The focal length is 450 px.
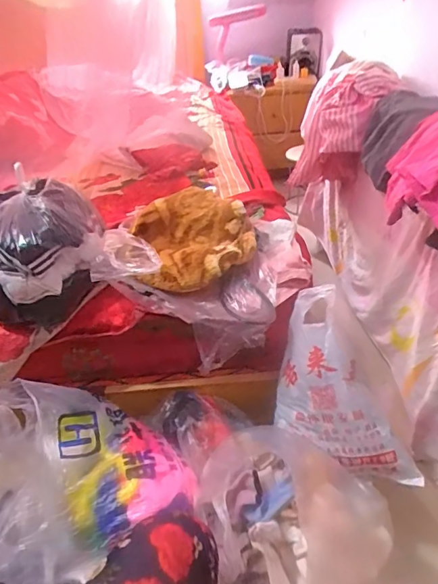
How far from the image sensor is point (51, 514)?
25.55 inches

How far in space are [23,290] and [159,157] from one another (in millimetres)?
754

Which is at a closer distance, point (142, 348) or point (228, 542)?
point (228, 542)

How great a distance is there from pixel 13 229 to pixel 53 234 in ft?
0.216

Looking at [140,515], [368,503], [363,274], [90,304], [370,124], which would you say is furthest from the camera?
[363,274]

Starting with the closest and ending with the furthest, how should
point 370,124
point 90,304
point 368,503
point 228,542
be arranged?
point 228,542 < point 368,503 < point 90,304 < point 370,124

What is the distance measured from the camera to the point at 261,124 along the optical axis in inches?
107.84

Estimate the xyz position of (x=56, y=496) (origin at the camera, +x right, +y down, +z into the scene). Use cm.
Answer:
(-24.1, 30.4, 66.1)

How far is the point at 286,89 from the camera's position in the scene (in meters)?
2.670

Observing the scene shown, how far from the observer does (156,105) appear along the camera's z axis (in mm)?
1897

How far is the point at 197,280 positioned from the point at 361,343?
319 millimetres

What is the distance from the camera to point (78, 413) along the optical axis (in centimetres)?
77.7

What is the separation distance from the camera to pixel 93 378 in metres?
0.931

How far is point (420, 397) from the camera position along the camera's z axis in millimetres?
1063

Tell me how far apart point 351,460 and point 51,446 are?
50.3cm

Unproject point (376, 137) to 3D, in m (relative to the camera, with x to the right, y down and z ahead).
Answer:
(0.410, -0.403, 1.160)

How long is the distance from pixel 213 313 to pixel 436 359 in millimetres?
544

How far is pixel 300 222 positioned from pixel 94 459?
5.115 ft

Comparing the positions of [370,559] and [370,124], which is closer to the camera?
[370,559]

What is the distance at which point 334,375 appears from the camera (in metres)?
0.785

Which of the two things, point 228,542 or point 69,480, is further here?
point 69,480

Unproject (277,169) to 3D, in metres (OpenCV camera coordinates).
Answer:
(0.344, -0.721, 2.615)

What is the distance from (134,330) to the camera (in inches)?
34.26
